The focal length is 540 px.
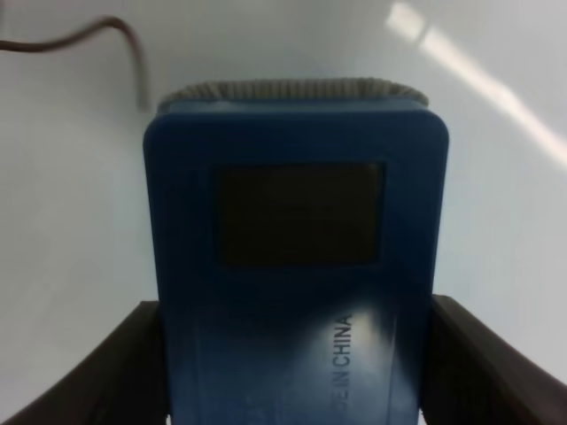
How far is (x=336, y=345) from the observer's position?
0.103 metres

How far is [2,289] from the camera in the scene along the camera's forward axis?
0.587ft

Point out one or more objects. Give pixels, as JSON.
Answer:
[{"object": "eraser", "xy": [297, 266]}]

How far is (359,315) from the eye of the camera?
0.101 metres

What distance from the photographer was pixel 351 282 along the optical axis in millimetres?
98

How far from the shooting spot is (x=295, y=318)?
10.0 centimetres

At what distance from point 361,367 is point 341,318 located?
0.038 ft

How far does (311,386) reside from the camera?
105 millimetres

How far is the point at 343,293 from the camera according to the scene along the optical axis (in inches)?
3.90

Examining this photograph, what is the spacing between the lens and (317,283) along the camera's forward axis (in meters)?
0.098

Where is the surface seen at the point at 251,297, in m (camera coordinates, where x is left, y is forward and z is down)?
(0.006, 0.099, 0.015)

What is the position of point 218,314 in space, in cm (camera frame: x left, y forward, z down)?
(1.2, 10.0, 1.9)
